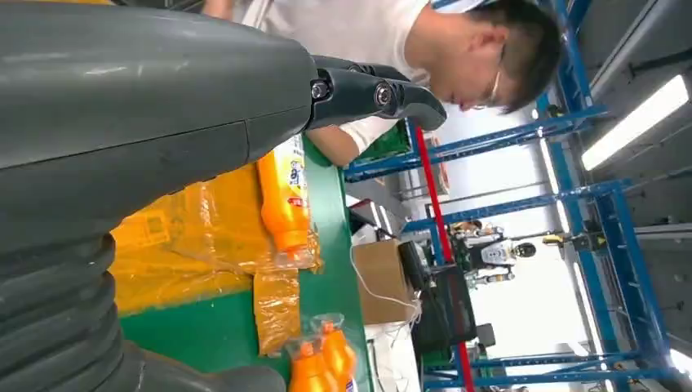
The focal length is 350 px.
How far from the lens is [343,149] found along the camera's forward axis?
855mm

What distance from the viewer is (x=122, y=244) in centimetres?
35.1

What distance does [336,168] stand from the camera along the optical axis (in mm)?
948
